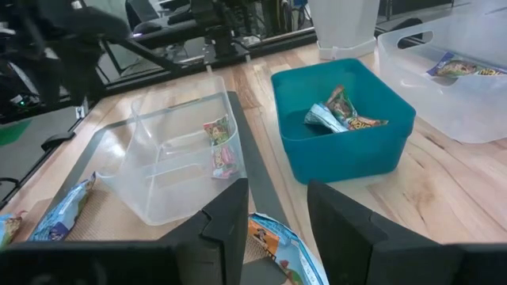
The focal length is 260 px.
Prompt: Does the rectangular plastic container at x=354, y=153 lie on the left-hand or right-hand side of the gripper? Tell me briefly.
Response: Horizontally, the rectangular plastic container at x=354, y=153 is offset from the gripper to the right.

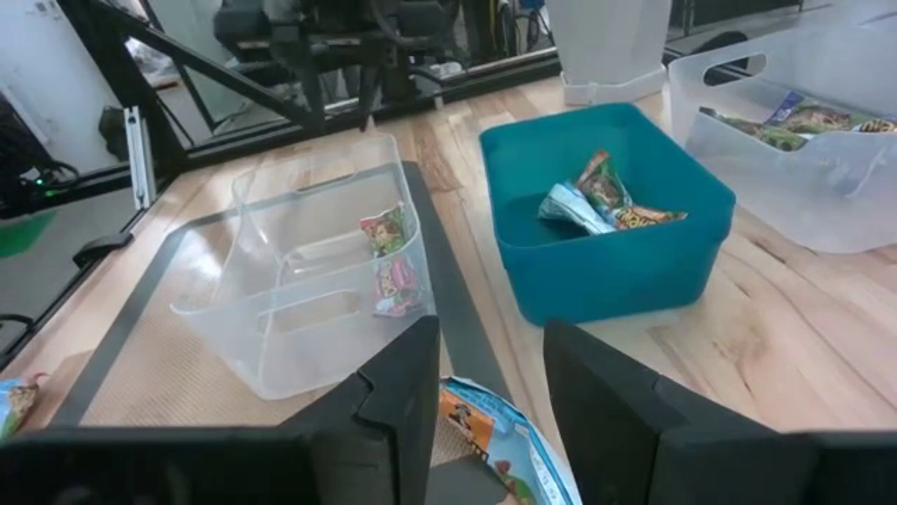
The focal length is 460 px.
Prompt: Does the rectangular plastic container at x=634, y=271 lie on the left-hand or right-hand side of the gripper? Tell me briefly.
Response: Horizontally, the rectangular plastic container at x=634, y=271 is offset from the gripper to the right.

